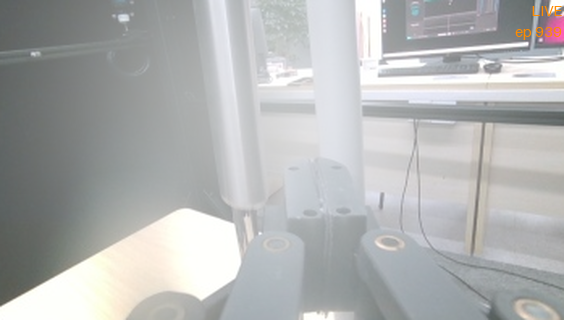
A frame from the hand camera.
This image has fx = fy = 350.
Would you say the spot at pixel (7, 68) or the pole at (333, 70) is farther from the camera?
spot at pixel (7, 68)
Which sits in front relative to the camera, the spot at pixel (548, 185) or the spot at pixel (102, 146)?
spot at pixel (548, 185)
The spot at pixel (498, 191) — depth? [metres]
1.3
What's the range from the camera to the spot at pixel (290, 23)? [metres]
4.7
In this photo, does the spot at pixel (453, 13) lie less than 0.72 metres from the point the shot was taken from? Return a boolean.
False
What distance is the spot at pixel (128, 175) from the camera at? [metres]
1.6
